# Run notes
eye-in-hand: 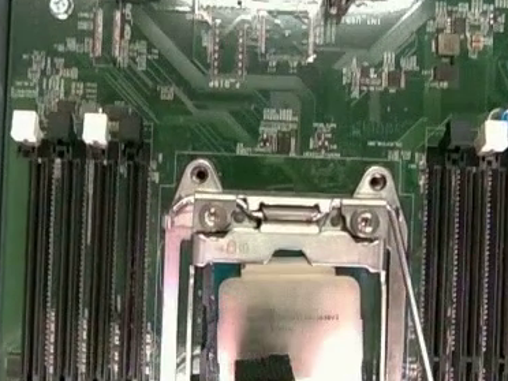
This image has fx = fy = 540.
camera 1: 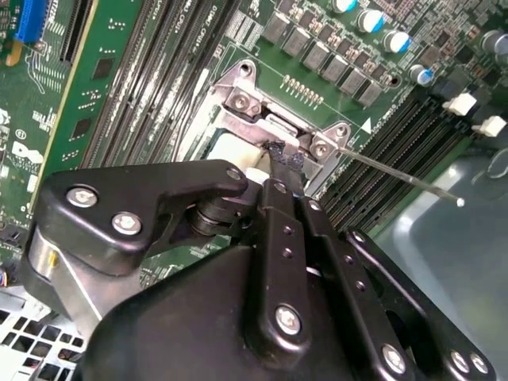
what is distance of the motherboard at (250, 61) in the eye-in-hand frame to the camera Roughly 170 millimetres
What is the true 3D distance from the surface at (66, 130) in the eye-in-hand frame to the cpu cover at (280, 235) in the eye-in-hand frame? Roughly 70 millimetres
